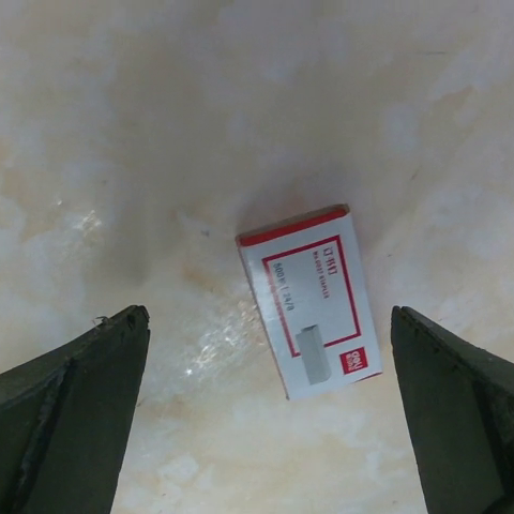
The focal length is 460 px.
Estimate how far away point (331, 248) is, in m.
0.154
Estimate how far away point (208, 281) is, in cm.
16.6
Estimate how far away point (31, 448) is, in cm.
7.6
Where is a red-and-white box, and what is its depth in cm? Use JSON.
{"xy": [299, 252], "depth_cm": 15.3}
